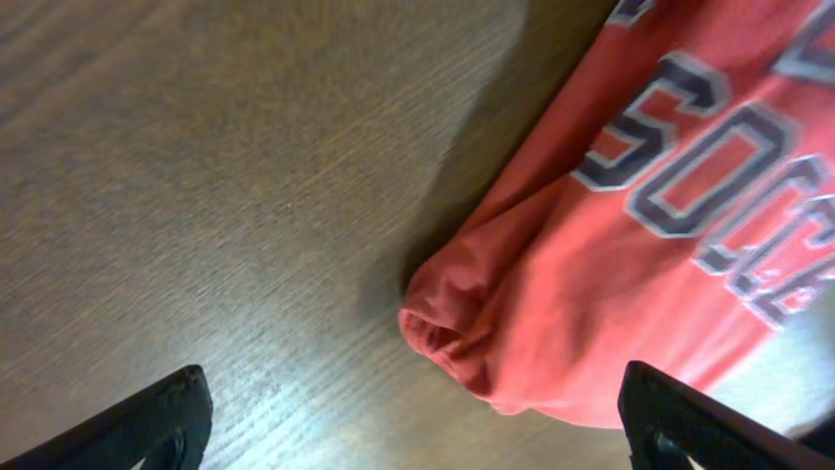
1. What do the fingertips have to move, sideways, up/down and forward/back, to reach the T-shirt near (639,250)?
80 mm to the right, 1 mm up, 63 mm forward.
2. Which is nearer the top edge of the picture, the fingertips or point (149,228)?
Point (149,228).
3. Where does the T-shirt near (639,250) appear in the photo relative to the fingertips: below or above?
Above.
